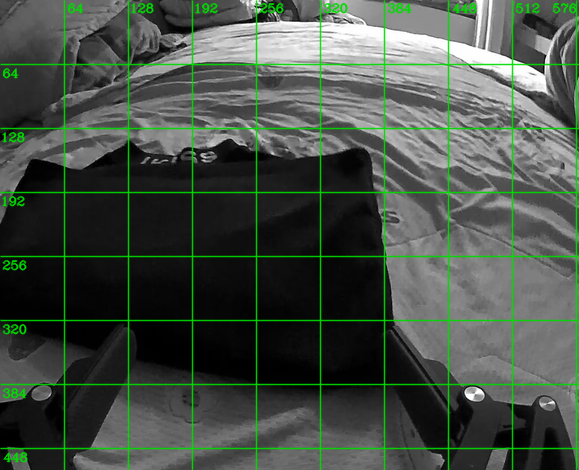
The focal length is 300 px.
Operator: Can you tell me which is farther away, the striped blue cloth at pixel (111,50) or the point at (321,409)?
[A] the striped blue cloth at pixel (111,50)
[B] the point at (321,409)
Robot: A
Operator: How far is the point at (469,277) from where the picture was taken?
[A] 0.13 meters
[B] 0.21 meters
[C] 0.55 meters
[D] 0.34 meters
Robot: B
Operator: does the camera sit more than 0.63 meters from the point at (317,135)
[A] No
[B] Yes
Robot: A
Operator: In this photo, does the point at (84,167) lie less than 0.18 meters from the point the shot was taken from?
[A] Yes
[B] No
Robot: B
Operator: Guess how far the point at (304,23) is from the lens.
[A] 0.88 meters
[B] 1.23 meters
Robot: B
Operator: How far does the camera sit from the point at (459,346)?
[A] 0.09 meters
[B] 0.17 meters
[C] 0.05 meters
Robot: B
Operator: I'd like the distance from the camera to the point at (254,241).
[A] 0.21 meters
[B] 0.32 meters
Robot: A
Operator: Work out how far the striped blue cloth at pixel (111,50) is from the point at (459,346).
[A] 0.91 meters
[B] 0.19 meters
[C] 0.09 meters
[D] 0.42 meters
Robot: A
